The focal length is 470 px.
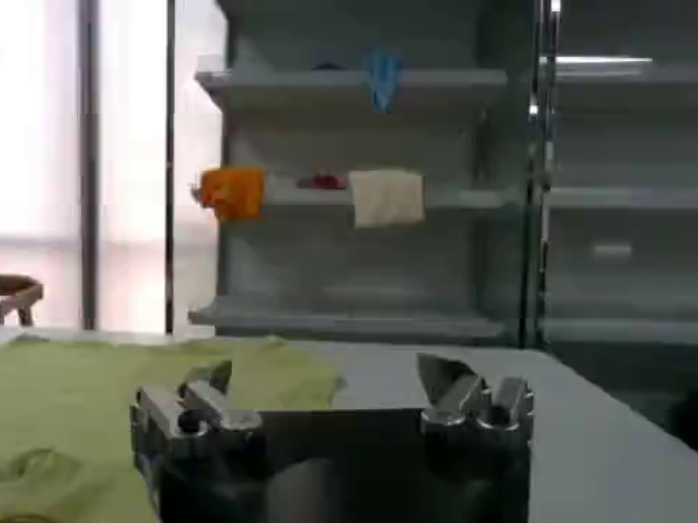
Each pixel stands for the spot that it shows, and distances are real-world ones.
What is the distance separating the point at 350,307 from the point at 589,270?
84.0 cm

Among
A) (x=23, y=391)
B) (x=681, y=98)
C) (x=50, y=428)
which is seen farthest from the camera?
(x=681, y=98)

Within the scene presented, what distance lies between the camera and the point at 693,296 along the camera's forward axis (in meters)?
1.657

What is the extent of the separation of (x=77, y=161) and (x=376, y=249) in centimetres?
139.3

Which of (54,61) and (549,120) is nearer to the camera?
(549,120)

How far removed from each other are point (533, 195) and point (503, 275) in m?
0.275

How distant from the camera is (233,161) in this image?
173.9cm

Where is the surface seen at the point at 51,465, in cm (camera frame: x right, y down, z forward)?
(-22.3, 15.3, 33.3)

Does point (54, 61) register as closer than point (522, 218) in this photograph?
No

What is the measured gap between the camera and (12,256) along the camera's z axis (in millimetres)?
2062

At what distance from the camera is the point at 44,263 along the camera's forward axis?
2052 millimetres

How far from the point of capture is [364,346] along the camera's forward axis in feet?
2.561

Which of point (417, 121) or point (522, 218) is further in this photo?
point (417, 121)

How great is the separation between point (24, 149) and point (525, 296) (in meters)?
2.154

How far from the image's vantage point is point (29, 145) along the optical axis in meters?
2.023

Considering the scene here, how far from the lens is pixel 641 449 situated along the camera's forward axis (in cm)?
43.2

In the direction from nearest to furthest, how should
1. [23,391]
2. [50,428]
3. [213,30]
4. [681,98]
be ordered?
[50,428]
[23,391]
[681,98]
[213,30]

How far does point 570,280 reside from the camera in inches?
65.15

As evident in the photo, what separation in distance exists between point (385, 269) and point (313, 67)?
0.780 meters

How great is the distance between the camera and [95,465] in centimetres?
34.8

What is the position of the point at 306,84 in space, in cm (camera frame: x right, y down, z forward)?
(-12.6, -51.0, 136.4)

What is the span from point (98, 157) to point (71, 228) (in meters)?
0.344

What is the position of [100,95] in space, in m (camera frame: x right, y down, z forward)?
(-1.082, -0.718, 1.976)
